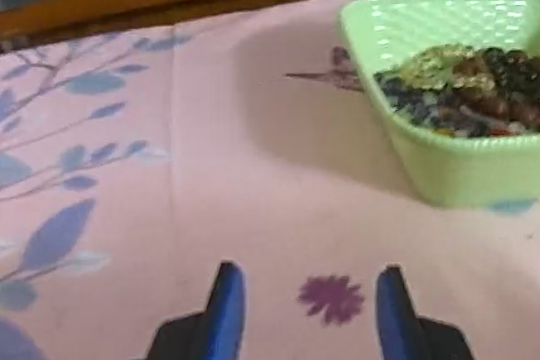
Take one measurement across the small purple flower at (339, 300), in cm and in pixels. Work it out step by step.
Actual size ~ 2.7 cm
Edges: (298, 300), (364, 300)
Size in pixels = 364 - 298 = 66 px
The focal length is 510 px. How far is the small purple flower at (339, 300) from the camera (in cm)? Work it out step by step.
Distance = focal length * actual size / size in pixels = 510 * 2.7 / 66 = 20.9 cm
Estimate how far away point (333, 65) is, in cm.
36.0
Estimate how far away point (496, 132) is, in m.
0.268
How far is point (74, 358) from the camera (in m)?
0.179
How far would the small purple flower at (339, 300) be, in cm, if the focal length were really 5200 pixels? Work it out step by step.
Distance = focal length * actual size / size in pixels = 5200 * 2.7 / 66 = 212.7 cm
